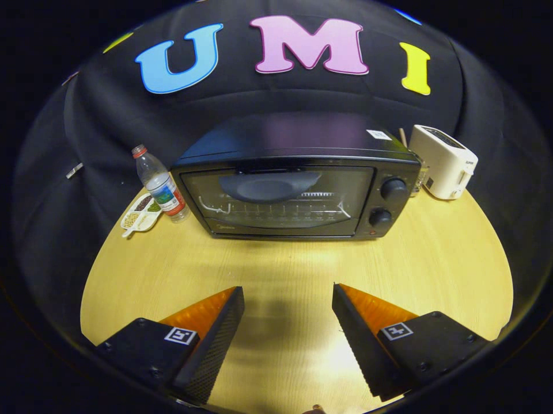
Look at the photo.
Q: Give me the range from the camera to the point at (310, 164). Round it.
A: 18 centimeters
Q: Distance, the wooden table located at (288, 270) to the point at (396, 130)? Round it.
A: 77 centimeters
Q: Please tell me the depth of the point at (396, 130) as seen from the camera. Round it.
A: 60 centimeters
